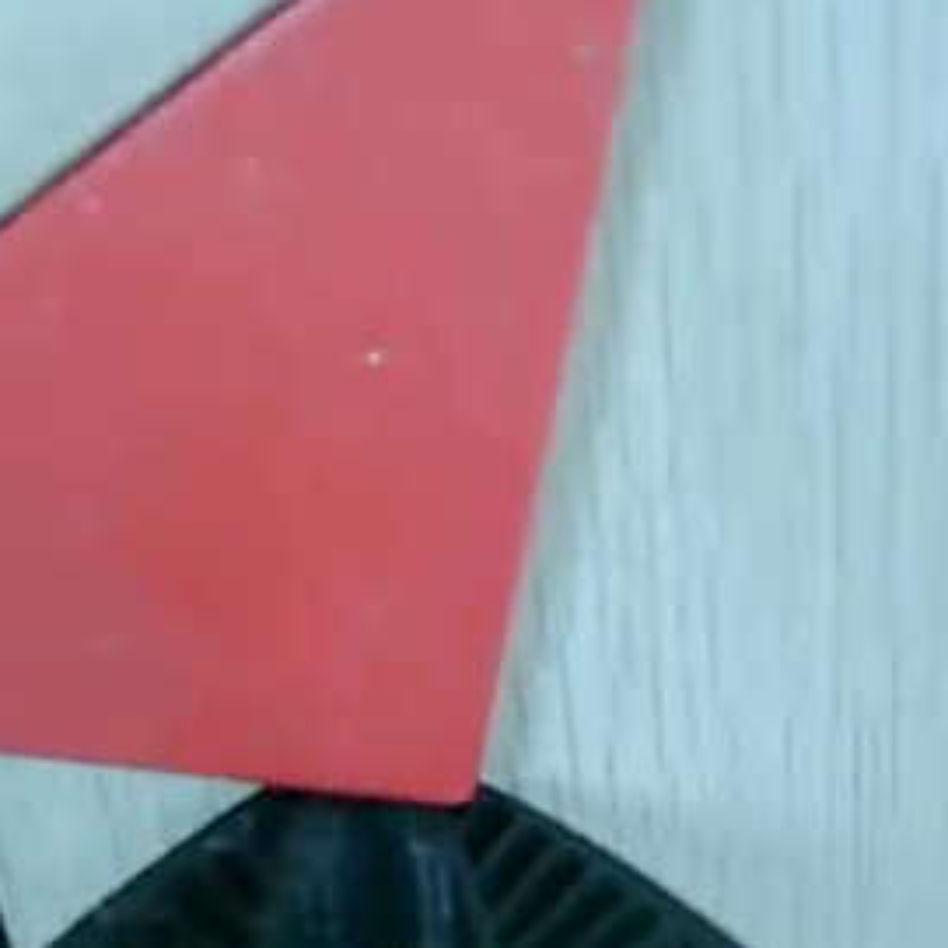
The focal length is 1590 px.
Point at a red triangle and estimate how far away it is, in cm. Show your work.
Position in the image: (215, 463)
Endpoints: (43, 197), (479, 757)
Size in pixels = sqrt((479 - 43)**2 + (757 - 197)**2) = 710 px
Actual size ~ 4.9 cm
Depth = focal length * actual size / size in pixels = 1590 * 4.9 / 710 = 11.0 cm
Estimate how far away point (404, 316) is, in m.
0.103
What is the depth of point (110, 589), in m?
0.109
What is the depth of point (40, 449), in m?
0.105
